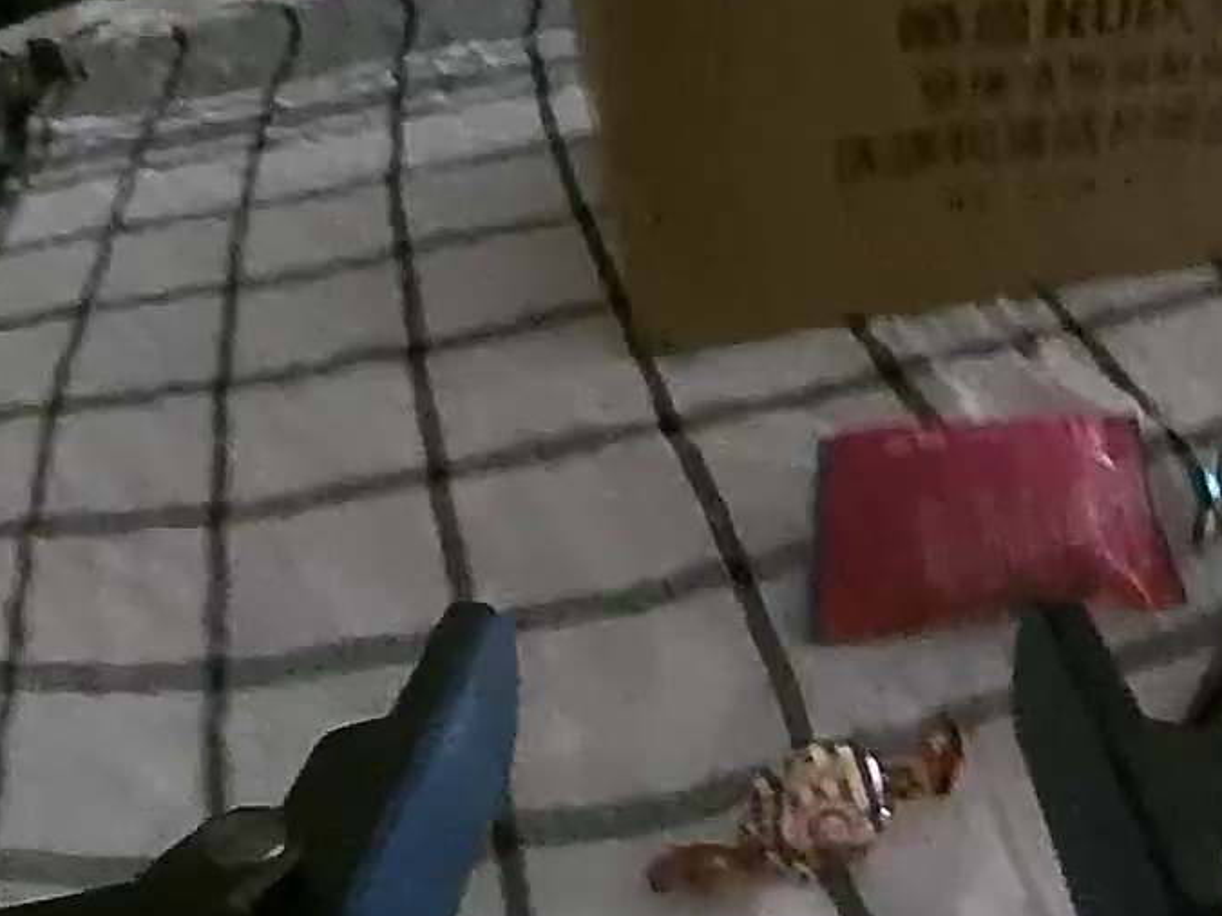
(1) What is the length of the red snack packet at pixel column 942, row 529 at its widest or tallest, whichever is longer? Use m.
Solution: Roughly 0.075 meters
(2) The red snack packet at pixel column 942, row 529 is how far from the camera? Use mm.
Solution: Roughly 226 millimeters
